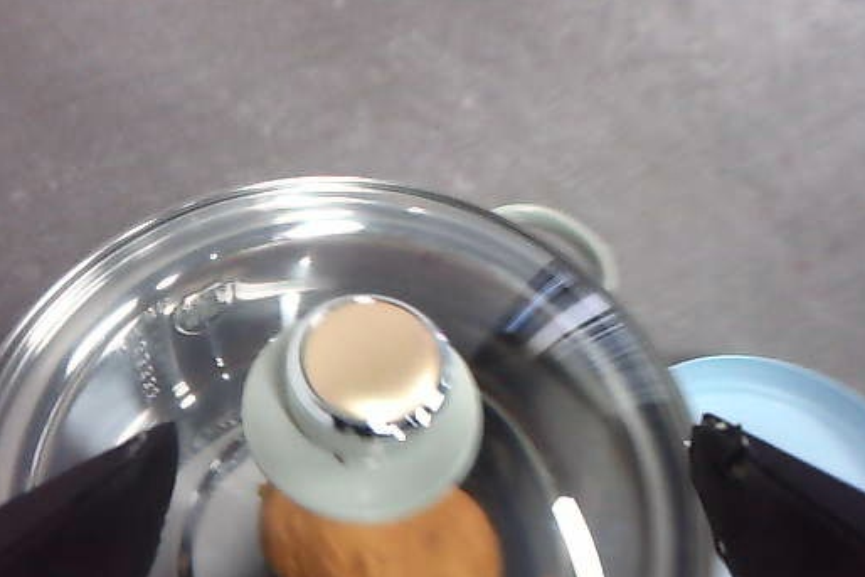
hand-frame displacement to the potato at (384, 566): left by 0.7 in, down by 4.4 in and forward by 3.9 in
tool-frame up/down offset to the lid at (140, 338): down by 1.8 in
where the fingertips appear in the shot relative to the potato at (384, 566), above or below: above
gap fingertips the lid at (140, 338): 7.4 in
